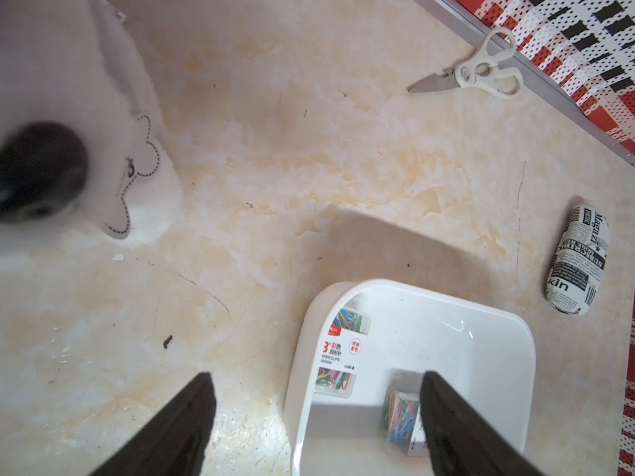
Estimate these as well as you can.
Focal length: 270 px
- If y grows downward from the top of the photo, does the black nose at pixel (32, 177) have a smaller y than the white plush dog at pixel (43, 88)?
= no
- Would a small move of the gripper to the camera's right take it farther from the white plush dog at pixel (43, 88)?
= yes
